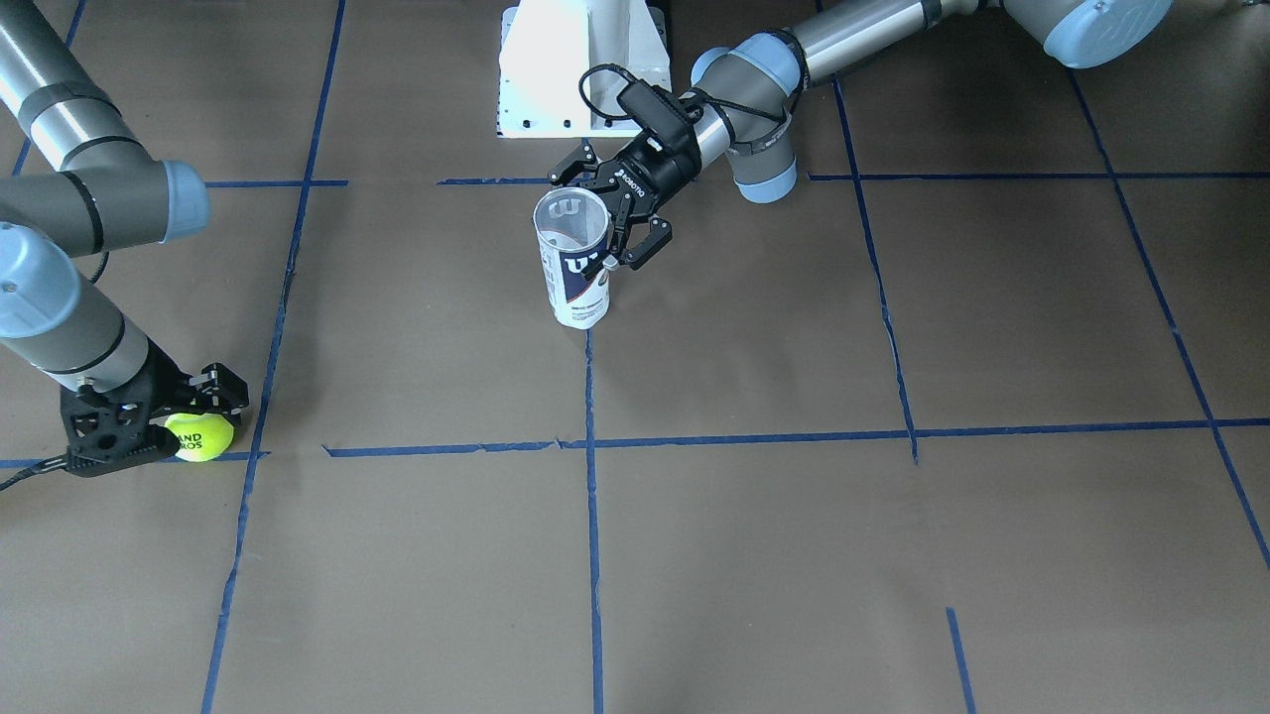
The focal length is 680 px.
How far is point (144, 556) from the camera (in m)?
0.756
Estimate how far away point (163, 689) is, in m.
0.707
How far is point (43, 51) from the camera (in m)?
0.643
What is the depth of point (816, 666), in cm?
74.7
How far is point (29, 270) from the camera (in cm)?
48.9
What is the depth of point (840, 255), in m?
0.964
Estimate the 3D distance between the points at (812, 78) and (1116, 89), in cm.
61.5
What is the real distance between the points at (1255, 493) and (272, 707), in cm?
116.3
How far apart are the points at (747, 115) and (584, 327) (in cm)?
32.6
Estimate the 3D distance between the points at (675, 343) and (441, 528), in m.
0.364
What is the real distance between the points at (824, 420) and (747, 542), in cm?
18.4
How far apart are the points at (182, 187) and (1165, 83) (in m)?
1.423
